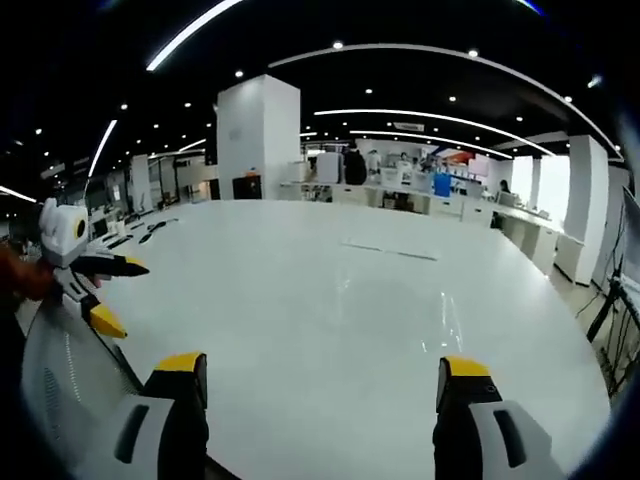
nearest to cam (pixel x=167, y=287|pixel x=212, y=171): pixel x=167, y=287
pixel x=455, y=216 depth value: 199cm
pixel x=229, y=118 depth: 240cm
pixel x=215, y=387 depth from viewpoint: 20cm
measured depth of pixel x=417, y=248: 61cm
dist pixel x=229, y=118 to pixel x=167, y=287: 310cm
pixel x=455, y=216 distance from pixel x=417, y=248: 189cm
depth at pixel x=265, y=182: 261cm
